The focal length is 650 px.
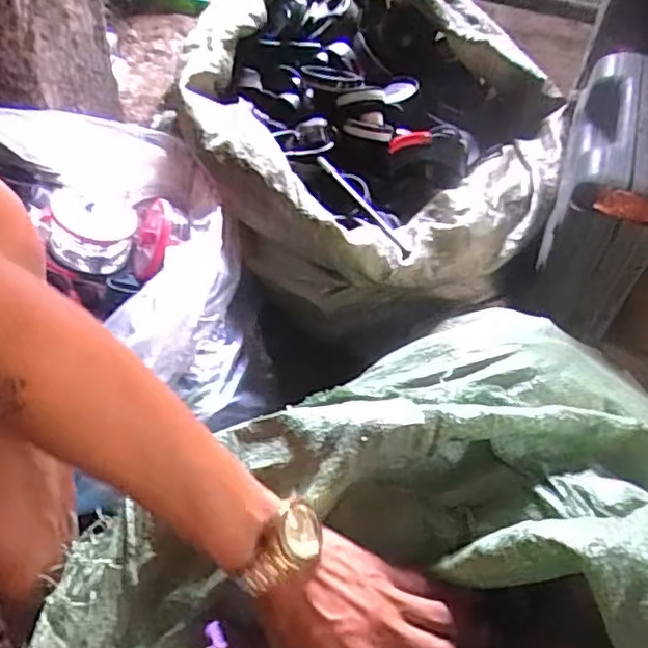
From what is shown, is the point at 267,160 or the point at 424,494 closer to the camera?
the point at 424,494

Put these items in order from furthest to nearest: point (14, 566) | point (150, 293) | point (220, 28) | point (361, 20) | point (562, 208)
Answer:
point (361, 20) > point (220, 28) > point (562, 208) > point (150, 293) > point (14, 566)

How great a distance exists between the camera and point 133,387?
360 millimetres

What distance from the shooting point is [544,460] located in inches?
20.75

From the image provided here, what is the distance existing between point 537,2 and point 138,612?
1354 millimetres

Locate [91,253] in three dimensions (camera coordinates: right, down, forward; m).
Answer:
(-0.279, -0.085, 0.786)

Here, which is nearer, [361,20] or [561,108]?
[561,108]

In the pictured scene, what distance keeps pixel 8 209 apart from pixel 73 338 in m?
0.142

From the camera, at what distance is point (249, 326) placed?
2.608 ft

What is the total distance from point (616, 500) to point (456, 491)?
0.121 metres

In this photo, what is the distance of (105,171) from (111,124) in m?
0.073

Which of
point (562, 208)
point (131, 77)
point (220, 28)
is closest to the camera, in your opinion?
point (562, 208)

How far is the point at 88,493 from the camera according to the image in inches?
25.80

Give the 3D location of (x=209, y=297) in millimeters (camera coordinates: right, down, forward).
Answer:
(-126, -30, 718)

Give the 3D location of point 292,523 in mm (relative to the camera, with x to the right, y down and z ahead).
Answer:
(-21, 135, 446)

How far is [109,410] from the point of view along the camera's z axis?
36.1cm

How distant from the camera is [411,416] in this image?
0.504 metres

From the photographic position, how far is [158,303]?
658 millimetres

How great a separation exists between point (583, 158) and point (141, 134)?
547 millimetres

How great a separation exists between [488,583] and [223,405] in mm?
333

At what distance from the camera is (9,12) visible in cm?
74.7

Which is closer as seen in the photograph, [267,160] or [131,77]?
[267,160]

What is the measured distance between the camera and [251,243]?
2.635ft
